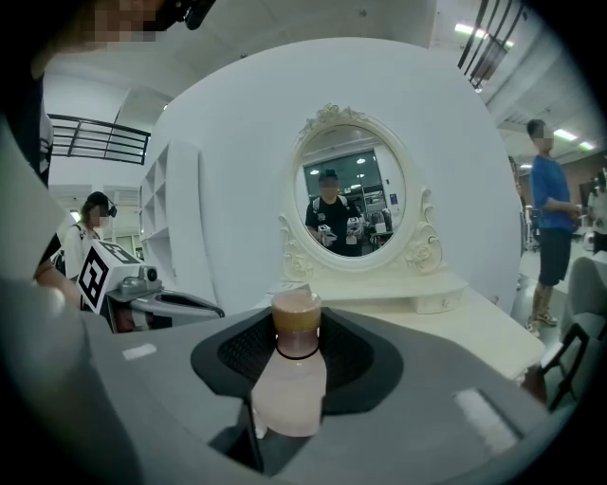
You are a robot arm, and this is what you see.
From the lens, point x=239, y=193 is about 75.8 centimeters away.
The Euclidean distance from point x=320, y=182 to point x=270, y=210 measures 27.1 centimeters.
Comparing point x=277, y=266 and point x=198, y=232, the more distant object is point x=198, y=232.
Of point x=363, y=121 and point x=270, y=210, nearest the camera position is point x=363, y=121.
Measured from the camera, the farther of point x=286, y=327 and point x=320, y=182 is point x=320, y=182.
The straight-line distance between point x=363, y=121 and point x=286, y=327 is 68.5 centimeters.
A straight line from point x=239, y=193 to point x=277, y=266 would be 46.6 centimeters long.
